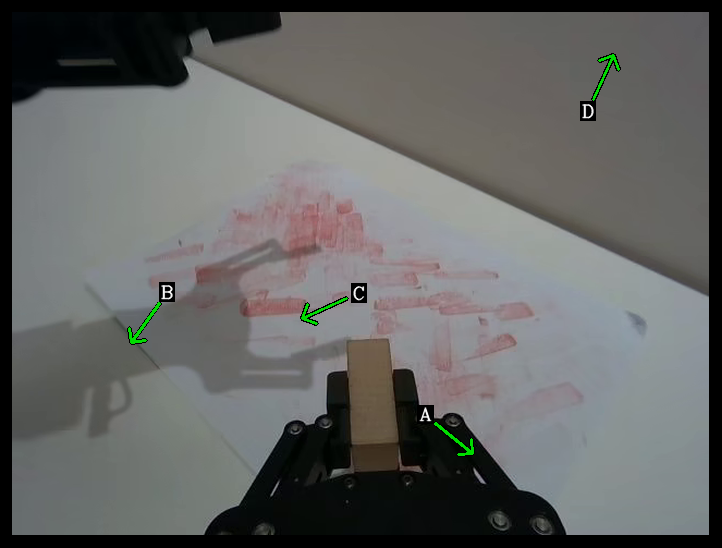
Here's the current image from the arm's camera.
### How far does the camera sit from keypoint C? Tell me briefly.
266 millimeters.

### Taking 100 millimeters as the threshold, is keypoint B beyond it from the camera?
yes

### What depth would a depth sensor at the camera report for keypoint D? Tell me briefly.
230 millimeters from the camera.

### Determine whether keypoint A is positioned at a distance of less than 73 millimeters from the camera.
no

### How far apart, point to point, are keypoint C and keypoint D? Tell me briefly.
The distance is about 229 millimeters.

